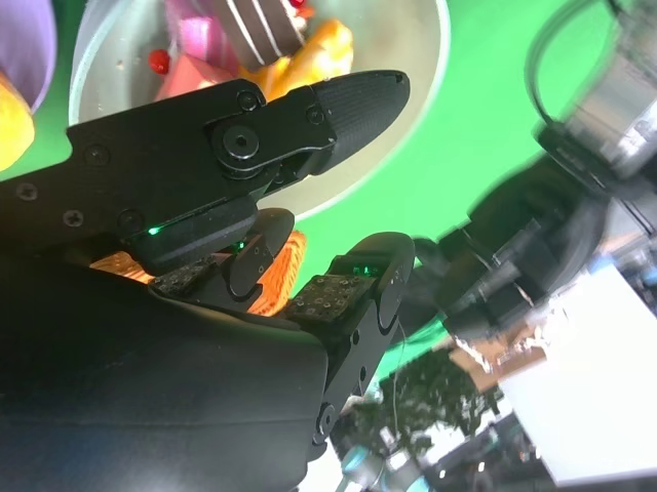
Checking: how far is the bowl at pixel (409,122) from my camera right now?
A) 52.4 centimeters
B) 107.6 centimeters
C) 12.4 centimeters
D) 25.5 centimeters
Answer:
D) 25.5 centimeters
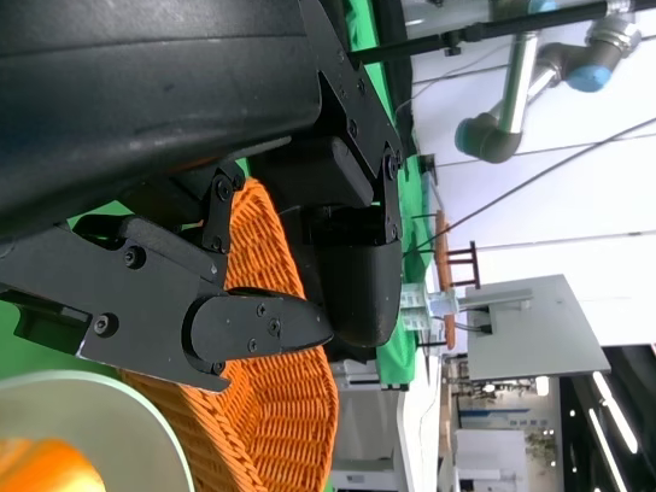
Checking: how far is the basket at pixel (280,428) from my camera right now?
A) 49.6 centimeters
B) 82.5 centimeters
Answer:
A) 49.6 centimeters
